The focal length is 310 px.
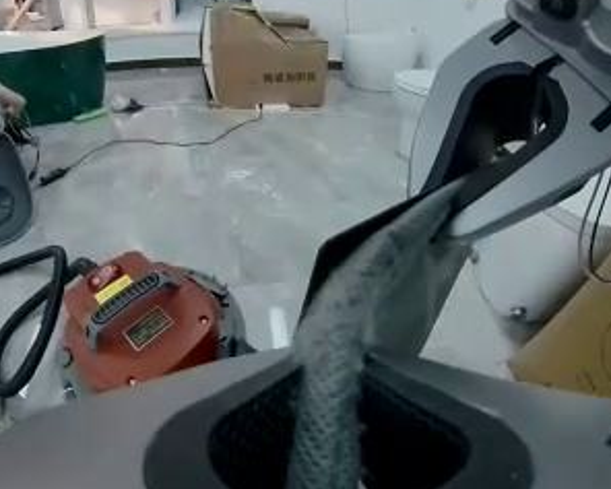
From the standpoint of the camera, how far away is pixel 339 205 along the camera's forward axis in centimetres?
131.0

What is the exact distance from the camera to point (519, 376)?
30.13 inches

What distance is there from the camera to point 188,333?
15.75 inches

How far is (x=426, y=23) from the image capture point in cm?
220.3

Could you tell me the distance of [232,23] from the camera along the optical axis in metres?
1.58

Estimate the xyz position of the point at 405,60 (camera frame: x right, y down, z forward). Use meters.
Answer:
(0.848, -1.548, 2.270)

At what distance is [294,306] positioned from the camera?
3.121 ft

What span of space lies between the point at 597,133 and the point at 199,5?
3.44 metres

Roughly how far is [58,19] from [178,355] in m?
3.65

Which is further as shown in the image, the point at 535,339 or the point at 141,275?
the point at 535,339

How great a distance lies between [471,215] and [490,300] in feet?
3.40

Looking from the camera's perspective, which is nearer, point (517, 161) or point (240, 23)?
point (517, 161)

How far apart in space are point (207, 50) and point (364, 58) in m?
1.32

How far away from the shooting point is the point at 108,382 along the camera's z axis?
35.1 centimetres

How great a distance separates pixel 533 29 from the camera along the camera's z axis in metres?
0.10

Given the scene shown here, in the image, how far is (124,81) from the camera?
229.7 centimetres

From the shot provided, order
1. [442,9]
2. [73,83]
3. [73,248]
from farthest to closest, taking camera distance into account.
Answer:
[442,9], [73,83], [73,248]

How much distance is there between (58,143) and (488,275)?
7.391 feet

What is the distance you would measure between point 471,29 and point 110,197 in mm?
2491

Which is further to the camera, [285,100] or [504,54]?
[285,100]

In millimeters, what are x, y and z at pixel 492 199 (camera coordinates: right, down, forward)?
(80, -18, 119)

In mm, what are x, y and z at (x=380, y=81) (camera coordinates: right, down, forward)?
(645, -1396, 2391)

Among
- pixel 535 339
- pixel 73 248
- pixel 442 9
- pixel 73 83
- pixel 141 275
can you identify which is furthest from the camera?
pixel 442 9
